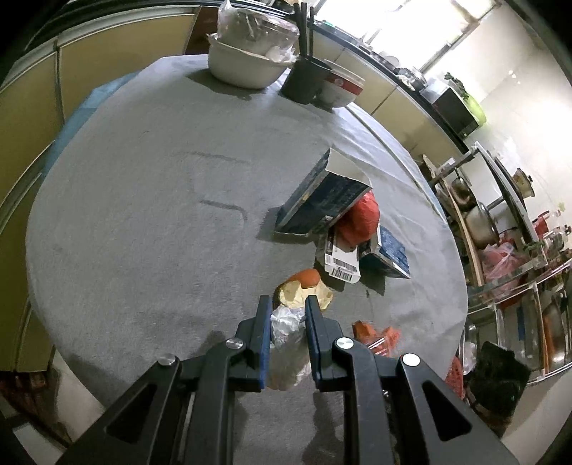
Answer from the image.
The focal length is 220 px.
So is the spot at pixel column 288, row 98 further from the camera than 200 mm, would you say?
Yes
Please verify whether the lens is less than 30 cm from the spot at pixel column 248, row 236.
Yes
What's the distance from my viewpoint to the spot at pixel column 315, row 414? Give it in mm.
158 mm
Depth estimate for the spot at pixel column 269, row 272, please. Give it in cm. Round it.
20 cm
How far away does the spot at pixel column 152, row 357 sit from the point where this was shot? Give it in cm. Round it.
12 cm
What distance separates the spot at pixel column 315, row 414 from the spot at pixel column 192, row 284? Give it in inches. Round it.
6 in
